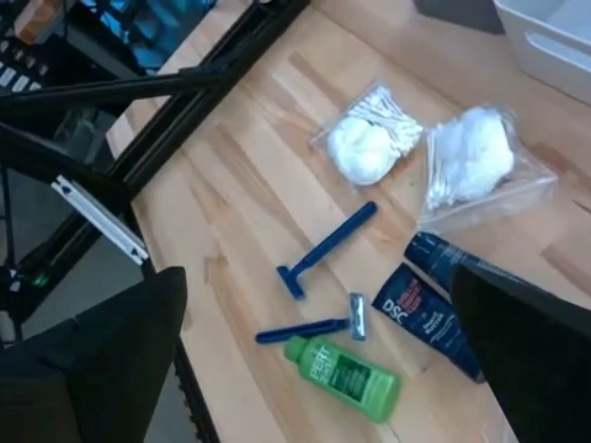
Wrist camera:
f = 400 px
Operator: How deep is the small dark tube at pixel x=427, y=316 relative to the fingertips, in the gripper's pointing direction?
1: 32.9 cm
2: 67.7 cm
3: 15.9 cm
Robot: 3
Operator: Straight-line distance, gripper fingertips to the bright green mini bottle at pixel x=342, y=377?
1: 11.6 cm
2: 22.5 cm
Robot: 2
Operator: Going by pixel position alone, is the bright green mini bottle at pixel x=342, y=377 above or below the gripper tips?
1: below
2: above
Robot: 1
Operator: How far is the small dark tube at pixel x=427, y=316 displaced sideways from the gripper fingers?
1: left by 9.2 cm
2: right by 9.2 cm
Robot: 2
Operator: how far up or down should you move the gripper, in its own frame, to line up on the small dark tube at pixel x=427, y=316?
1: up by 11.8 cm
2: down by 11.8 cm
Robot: 2
